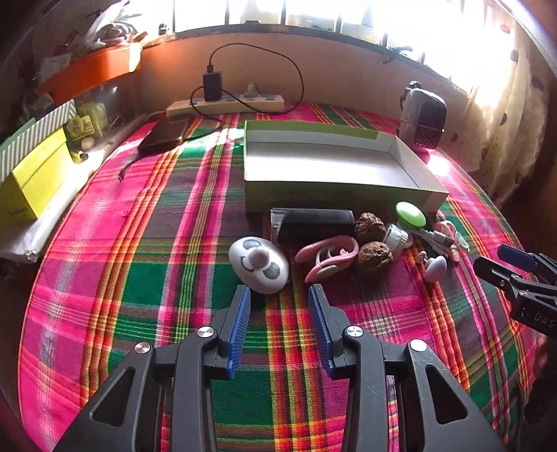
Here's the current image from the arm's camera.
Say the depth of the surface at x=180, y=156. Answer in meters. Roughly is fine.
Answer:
0.26m
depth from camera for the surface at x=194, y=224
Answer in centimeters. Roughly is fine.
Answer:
18cm
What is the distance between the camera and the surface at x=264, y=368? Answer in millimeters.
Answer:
112mm
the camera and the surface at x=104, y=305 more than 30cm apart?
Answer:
no
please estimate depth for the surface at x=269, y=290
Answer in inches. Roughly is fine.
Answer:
5in
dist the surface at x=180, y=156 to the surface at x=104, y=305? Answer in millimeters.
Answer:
212mm
